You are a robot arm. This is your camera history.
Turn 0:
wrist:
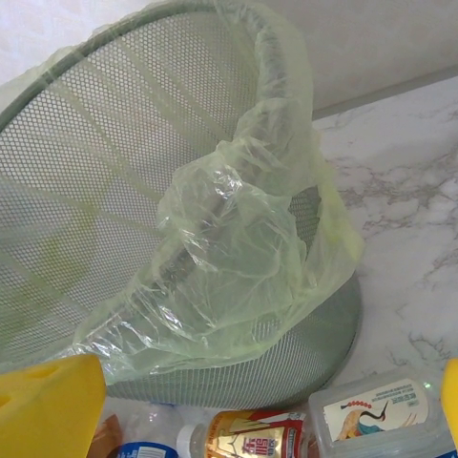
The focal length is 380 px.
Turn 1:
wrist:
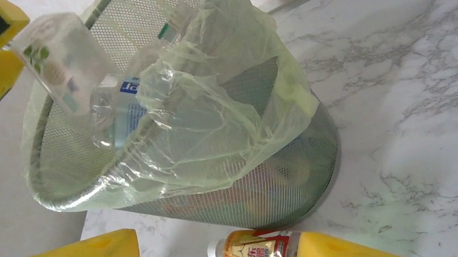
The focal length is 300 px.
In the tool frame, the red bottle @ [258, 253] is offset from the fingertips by 2 inches to the right, 8 inches down and 7 inches forward.
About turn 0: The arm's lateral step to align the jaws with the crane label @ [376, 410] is 3 inches to the right.
